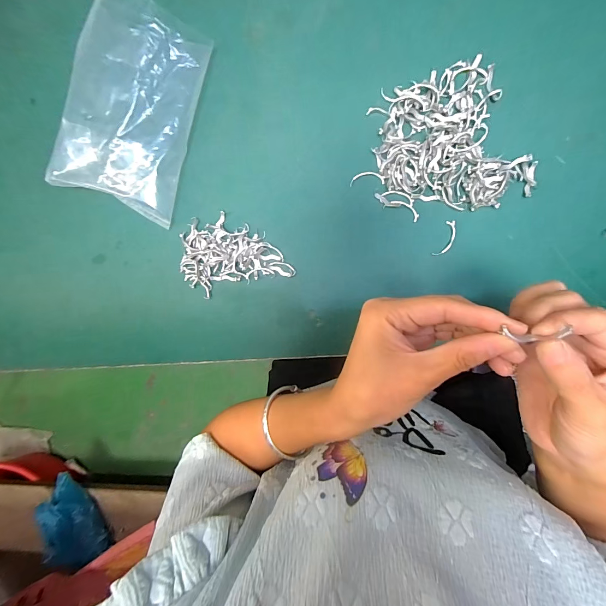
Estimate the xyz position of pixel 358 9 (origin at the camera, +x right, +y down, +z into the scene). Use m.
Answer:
(0.056, -0.292, 0.311)

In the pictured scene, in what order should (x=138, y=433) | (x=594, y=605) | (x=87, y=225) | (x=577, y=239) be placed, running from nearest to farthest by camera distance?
(x=594, y=605), (x=577, y=239), (x=87, y=225), (x=138, y=433)

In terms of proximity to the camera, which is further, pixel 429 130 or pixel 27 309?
pixel 27 309

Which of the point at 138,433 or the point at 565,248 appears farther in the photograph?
the point at 138,433

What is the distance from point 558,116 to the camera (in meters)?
0.291

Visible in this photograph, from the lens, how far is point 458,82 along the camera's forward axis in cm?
29.9

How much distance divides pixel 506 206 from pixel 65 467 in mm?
1596

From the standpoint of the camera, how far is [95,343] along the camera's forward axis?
0.383m

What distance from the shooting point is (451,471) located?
0.745 feet

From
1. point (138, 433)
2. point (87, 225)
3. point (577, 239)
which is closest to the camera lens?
point (577, 239)

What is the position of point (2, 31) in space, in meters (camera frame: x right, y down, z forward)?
(-0.350, -0.315, 0.363)

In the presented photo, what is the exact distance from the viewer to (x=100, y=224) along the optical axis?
1.225 ft

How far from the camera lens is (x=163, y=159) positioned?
32.7 centimetres

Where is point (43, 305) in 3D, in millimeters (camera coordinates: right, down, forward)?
(-323, 3, 388)

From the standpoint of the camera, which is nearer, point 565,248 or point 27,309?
point 565,248

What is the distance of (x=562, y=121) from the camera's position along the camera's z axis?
0.291m

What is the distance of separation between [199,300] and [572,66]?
1.412 ft

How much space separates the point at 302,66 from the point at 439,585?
1.439 feet

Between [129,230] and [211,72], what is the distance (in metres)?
0.192

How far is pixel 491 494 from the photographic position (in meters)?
0.212

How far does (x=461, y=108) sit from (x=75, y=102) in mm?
389

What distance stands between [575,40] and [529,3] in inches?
2.16

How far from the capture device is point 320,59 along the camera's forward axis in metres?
0.321
